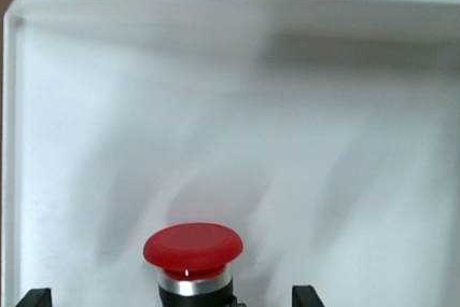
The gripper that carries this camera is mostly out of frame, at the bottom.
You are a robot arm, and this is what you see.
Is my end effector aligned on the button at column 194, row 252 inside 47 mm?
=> Yes.
